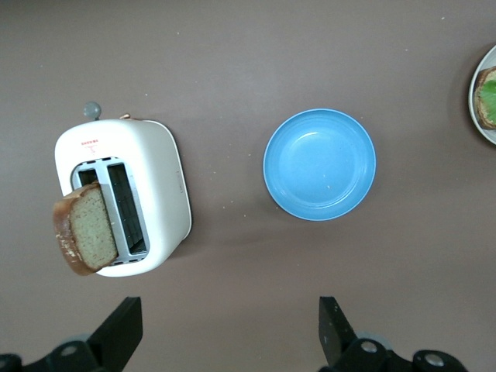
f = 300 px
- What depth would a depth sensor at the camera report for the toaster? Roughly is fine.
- 398mm
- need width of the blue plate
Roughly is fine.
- 197mm
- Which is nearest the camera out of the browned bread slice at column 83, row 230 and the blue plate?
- the browned bread slice
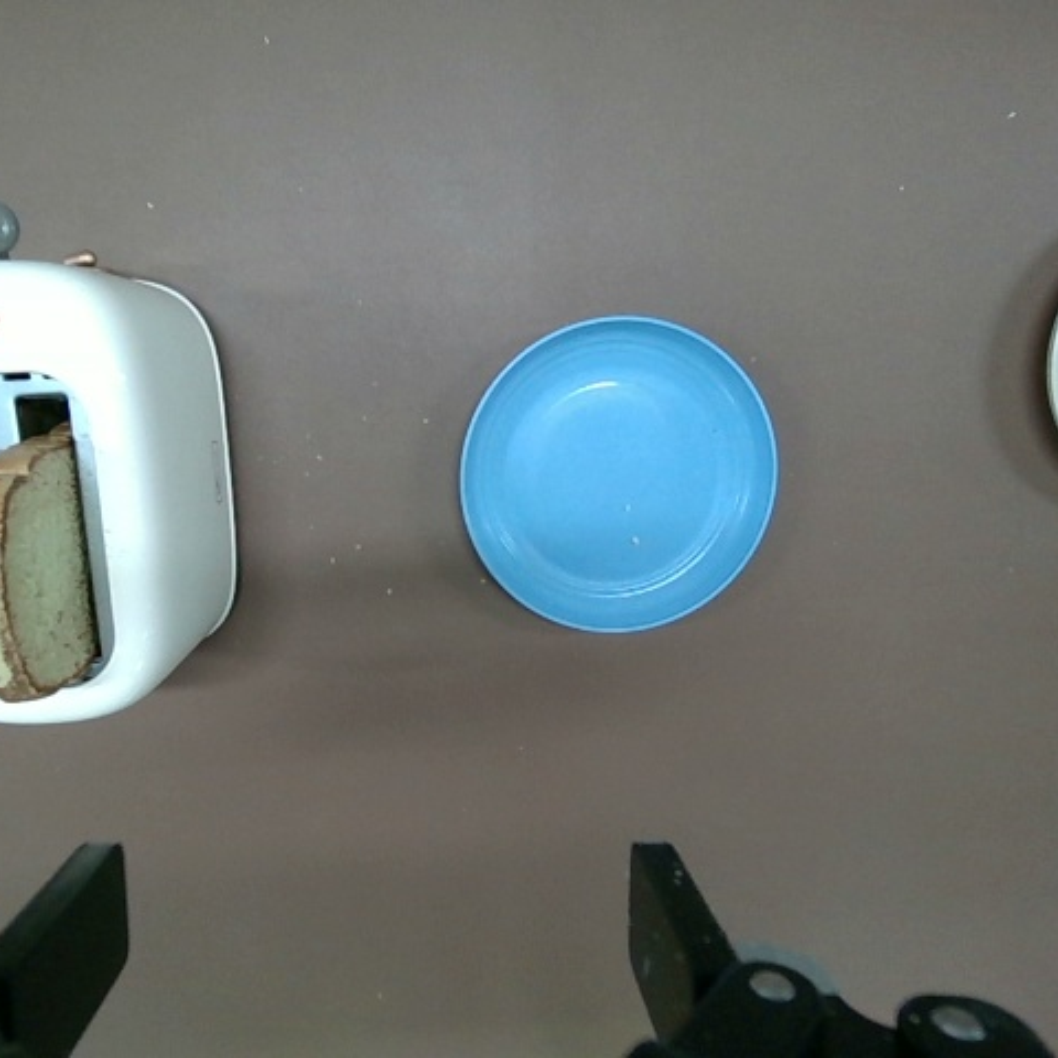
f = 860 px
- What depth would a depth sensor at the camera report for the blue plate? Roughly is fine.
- 546mm
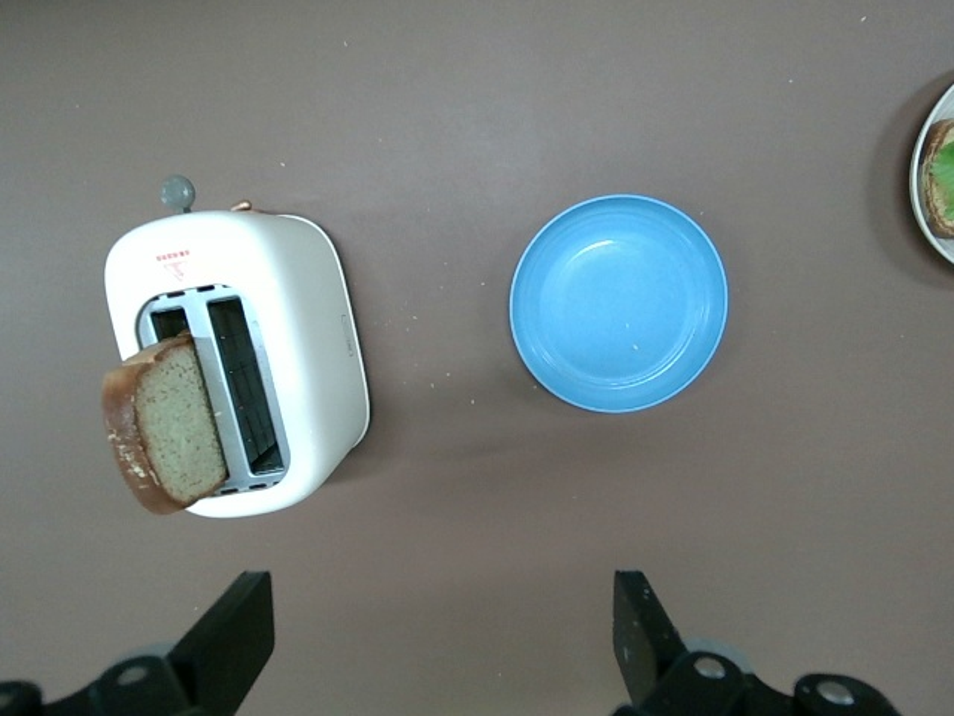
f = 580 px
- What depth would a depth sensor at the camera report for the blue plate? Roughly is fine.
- 541mm
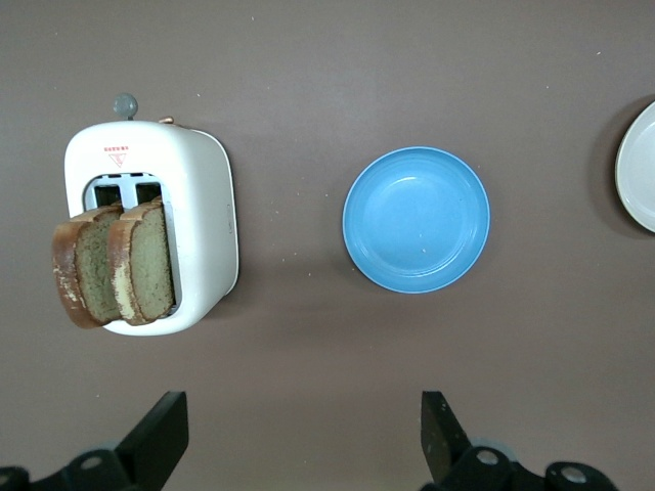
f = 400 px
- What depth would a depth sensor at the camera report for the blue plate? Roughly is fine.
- 546mm
